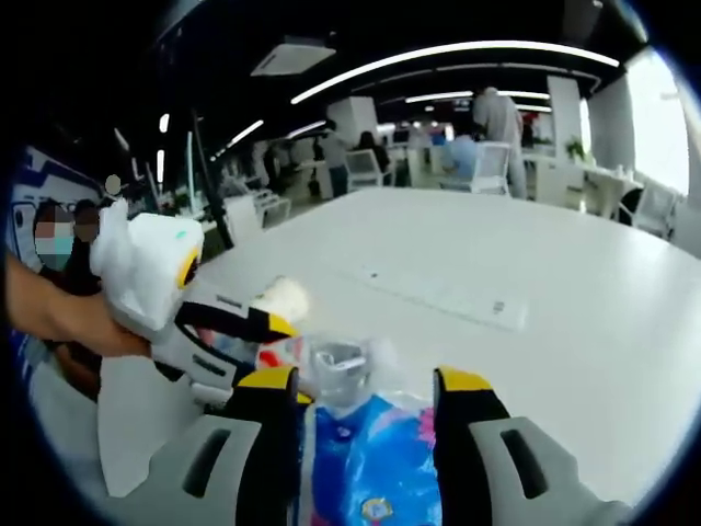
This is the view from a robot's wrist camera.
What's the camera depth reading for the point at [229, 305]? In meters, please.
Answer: 0.179 m
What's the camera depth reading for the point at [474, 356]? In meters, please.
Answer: 0.207 m
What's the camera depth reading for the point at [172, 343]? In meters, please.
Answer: 0.113 m
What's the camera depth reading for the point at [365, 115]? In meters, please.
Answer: 4.356 m
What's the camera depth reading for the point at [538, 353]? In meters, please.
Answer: 0.183 m
